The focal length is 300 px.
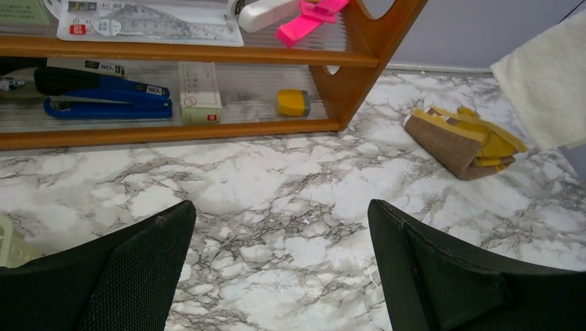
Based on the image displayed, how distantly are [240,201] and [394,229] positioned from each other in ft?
1.045

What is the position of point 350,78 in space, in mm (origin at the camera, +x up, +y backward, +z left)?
(137, -450, -83)

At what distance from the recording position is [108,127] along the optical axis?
40.3 centimetres

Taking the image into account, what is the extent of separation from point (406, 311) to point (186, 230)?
96mm

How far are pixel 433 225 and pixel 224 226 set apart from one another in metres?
0.324

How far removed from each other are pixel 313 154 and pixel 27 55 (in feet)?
1.160

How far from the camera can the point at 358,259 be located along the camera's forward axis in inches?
16.22

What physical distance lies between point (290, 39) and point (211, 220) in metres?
0.243

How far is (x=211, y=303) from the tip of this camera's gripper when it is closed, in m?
0.248

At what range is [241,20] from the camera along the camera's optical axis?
1.111ft

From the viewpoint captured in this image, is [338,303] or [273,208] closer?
[338,303]

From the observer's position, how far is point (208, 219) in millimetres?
385

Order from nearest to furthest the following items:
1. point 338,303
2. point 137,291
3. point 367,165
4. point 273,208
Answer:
point 137,291 < point 338,303 < point 273,208 < point 367,165

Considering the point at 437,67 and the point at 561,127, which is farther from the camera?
the point at 437,67

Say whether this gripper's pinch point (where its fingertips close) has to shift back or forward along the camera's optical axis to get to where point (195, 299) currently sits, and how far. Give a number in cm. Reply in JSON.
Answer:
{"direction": "forward", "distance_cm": 18.7}

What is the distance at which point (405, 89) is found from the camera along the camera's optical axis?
634 mm

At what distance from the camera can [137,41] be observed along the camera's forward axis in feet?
0.969

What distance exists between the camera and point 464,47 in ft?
2.268

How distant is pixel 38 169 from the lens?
14.21 inches

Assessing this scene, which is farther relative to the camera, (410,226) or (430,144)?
(430,144)

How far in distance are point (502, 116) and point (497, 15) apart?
0.218 meters

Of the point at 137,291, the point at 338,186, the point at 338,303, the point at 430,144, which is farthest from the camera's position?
the point at 430,144

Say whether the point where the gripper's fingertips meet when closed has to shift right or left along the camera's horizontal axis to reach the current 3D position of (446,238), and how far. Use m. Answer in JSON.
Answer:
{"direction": "right", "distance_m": 0.055}

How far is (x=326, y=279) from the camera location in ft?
1.267

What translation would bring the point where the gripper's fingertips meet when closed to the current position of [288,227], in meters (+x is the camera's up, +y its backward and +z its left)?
(-0.061, -0.260, 0.003)

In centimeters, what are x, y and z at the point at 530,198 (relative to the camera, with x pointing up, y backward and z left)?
(-5.5, -56.7, -44.9)

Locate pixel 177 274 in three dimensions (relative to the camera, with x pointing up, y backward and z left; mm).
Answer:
(-44, -125, 50)
